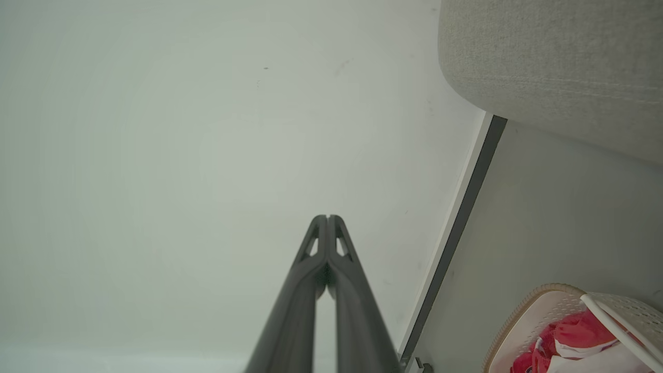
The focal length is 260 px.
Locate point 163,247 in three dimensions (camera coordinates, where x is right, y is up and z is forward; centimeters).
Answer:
(-48.9, -12.1, 74.0)

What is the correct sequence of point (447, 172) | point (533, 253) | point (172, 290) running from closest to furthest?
point (533, 253), point (447, 172), point (172, 290)

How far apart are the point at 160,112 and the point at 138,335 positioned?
837mm

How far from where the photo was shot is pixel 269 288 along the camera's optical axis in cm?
83.8

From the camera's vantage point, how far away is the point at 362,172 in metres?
0.668

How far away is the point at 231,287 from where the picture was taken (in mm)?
827

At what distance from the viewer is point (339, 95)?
0.577 m

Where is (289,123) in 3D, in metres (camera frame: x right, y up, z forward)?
(-0.095, 0.199, 0.601)

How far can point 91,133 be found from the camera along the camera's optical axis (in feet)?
1.897

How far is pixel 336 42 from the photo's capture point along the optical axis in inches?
20.84

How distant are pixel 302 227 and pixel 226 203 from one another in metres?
0.221

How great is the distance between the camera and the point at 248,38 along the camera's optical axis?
20.30 inches

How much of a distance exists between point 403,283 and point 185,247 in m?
0.703

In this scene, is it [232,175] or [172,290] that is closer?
[232,175]

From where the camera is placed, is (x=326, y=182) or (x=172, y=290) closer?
(x=326, y=182)

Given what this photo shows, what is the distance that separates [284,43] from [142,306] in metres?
0.927

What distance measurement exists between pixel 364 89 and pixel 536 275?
559 mm

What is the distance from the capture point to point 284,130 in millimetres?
607

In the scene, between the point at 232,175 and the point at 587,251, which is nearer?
the point at 587,251

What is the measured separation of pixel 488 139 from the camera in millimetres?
633

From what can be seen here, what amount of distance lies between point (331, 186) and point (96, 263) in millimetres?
757

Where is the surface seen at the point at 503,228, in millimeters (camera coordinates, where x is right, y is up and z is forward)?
(441, -55, 628)

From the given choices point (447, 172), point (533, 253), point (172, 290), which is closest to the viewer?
point (533, 253)
